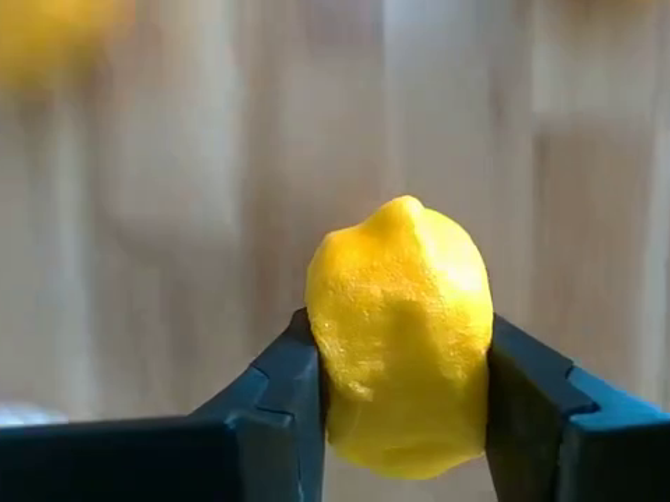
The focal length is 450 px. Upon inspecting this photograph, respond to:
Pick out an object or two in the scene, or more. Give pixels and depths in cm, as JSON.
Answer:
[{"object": "lemon", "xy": [399, 335], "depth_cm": 8.5}]

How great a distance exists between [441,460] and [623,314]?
0.278ft

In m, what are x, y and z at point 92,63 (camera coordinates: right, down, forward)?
(-0.070, -0.054, 0.136)

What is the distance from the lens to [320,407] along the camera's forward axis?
0.079 metres

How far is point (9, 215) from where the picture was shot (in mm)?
139

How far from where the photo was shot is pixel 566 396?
0.207 feet

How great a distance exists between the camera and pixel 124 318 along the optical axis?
0.140m

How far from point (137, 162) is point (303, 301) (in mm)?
64

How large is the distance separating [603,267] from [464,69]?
7.5 cm

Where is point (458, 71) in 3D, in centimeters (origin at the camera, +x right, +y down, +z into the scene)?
(3.7, -5.4, 13.4)

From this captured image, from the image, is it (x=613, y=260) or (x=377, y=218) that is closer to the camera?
(x=377, y=218)

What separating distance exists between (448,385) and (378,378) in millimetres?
13

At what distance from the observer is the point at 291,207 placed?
0.449 ft

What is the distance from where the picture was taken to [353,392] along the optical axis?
0.282 feet

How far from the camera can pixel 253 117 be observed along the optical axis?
5.35 inches

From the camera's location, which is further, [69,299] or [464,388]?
[69,299]

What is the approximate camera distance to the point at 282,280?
138 mm

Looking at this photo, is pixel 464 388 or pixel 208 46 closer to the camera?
pixel 464 388
